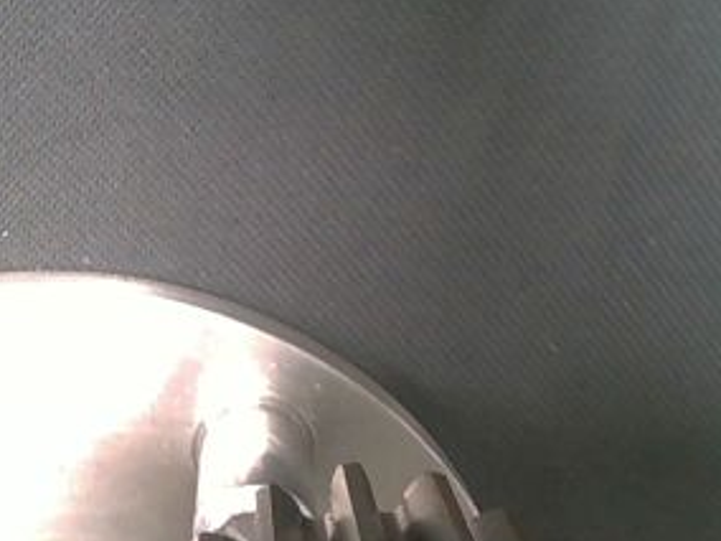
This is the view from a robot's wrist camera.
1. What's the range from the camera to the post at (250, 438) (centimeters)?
Its depth is about 12.7 cm.
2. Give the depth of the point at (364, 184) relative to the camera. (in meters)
About 0.133 m.
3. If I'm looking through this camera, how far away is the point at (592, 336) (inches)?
Its depth is about 5.6 in.
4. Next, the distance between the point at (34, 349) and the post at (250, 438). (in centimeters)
The distance is about 3.2 cm.
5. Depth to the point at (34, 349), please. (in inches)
About 5.0 in from the camera.
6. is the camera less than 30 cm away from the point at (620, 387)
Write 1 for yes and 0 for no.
1
